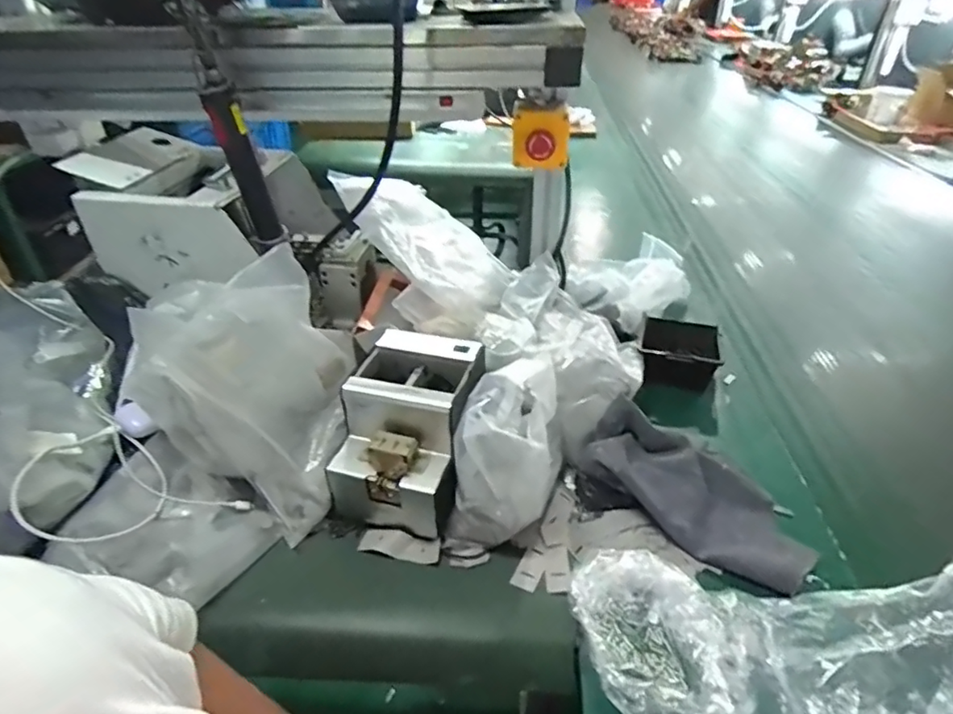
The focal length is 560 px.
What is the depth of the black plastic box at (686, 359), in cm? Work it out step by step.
Edges: (640, 352), (719, 352)
True size ≈ 11.9 cm
Size in the image = 719 − 640 = 79 px
Depth = focal length × true size / size in the image = 560 × 11.9 / 79 = 84.4 cm
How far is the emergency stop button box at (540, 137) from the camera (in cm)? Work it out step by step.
Edges: (540, 108), (540, 169)
True size ≈ 7.9 cm
Size in the image = 169 − 108 = 61 px
Depth = focal length × true size / size in the image = 560 × 7.9 / 61 = 72.5 cm
